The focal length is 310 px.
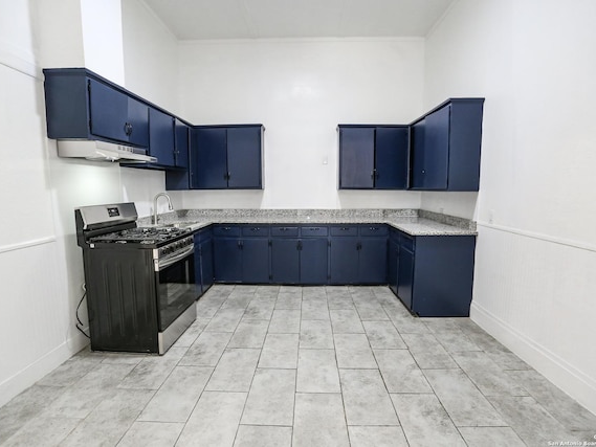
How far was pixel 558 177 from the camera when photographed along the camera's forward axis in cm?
223

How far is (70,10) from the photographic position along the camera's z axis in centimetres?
239

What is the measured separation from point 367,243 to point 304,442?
2.98m

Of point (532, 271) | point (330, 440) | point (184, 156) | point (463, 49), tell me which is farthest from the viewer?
point (184, 156)

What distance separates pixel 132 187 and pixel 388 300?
3397mm

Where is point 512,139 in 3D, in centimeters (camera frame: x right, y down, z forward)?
(188, -73, 271)

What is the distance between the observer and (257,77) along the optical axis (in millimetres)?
4780

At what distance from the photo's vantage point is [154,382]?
7.62 feet

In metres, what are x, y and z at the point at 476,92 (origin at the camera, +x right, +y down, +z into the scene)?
(1.90, -1.39, 3.30)

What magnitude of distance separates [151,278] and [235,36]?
378cm

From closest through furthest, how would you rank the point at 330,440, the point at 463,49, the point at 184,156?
the point at 330,440 → the point at 463,49 → the point at 184,156

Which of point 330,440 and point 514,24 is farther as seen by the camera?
point 514,24

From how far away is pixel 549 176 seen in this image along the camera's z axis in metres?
2.31

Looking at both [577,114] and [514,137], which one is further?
[514,137]

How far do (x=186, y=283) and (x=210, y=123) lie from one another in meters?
2.76

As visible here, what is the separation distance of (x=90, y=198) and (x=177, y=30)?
2970 mm

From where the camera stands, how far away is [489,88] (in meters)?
3.06

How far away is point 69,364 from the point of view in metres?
2.56

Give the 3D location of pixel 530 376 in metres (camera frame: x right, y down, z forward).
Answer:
(1.76, 1.16, 2.34)

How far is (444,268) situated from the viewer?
3384mm

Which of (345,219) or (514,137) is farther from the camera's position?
(345,219)

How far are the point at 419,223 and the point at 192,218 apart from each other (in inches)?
131

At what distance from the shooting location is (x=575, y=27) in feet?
6.89
